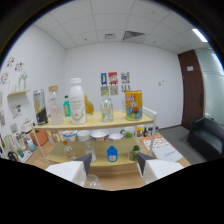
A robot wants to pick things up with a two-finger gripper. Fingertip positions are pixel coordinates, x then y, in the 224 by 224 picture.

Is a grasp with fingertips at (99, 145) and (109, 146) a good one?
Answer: No

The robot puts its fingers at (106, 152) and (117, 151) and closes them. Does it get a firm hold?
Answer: No

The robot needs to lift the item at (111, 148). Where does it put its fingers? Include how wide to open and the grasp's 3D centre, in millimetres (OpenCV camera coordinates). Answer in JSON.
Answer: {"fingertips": [[106, 146], [116, 146]], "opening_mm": 36, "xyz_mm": [-2, 124, 306]}

